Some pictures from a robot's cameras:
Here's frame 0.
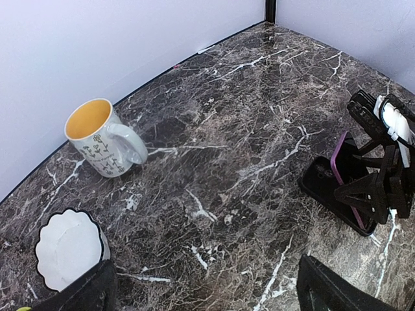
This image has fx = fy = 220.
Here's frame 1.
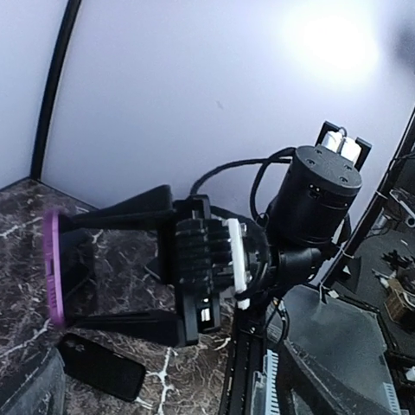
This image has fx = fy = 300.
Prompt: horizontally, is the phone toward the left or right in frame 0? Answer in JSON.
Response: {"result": "right"}

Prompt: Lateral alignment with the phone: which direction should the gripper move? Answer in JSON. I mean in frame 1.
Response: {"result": "left"}

